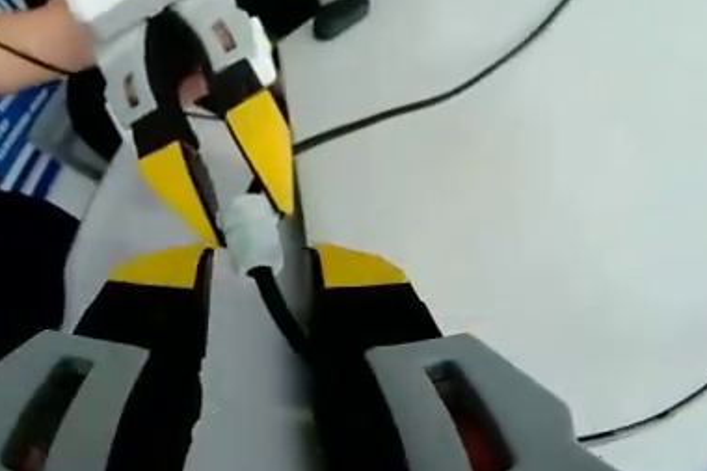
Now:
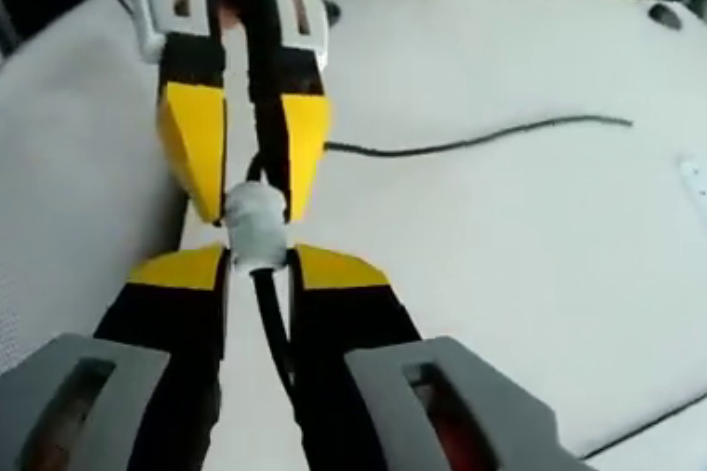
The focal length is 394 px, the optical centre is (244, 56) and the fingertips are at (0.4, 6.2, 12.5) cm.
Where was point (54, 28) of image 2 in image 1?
[117, 157]
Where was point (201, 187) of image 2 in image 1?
[197, 223]
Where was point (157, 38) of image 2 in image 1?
[128, 133]
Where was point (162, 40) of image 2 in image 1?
[131, 132]
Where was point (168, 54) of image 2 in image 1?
[137, 140]
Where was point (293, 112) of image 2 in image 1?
[238, 122]
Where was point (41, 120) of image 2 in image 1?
[139, 231]
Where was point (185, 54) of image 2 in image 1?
[146, 133]
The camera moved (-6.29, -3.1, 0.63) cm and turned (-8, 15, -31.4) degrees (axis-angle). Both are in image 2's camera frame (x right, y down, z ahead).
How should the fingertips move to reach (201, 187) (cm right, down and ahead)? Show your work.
Same point in image 1: (197, 223)
Lens distortion: small
Without the rotation = (197, 223) rotated by (8, -15, 31.4) degrees = (24, 97)
Shift in x = 24 - 201 = -177 px
Pixels from centre = 24 - 244 = -220 px
Depth = (focal length * move right - pixels from centre * move ahead) / shift = (394 * (-6.29) - (-220) * 0.63) / (-177) = (-2478.26 - (-138.6)) / (-177) = -2339.66 / (-177) = 13.2 cm
Right of the camera = (x - centre x) * depth / focal length = (201 - 244) * 13.2 / 394 = -1.4 cm
Down from the camera = (y - centre y) * depth / focal length = (187 - 56) * 13.2 / 394 = 4.4 cm
From the fingertips = (right, down, depth) - fingertips = (-1.4, 4.4, 13.2) - (0.4, 6.2, 12.5) = (-1.8, -1.8, 0.7) cm
Is that point where the fingertips would close? maybe
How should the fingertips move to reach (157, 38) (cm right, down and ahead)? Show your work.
Same point in image 1: (128, 133)
Lens distortion: small
Without the rotation = (128, 133) rotated by (8, -15, 31.4) degrees = (-2, -24)
Shift in x = -2 - 157 = -159 px
Pixels from centre = -2 - 244 = -246 px
Depth = (focal length * move right - pixels from centre * move ahead) / shift = (394 * (-6.29) - (-246) * 0.63) / (-159) = (-2478.26 - (-154.98)) / (-159) = -2323.28 / (-159) = 14.6 cm
Right of the camera = (x - centre x) * depth / focal length = (157 - 244) * 14.6 / 394 = -3.2 cm
Down from the camera = (y - centre y) * depth / focal length = (38 - 56) * 14.6 / 394 = -0.7 cm
From the fingertips = (right, down, depth) - fingertips = (-3.2, -0.7, 14.6) - (0.4, 6.2, 12.5) = (-3.6, -6.9, 2.1) cm
Is that point where the fingertips would close? no
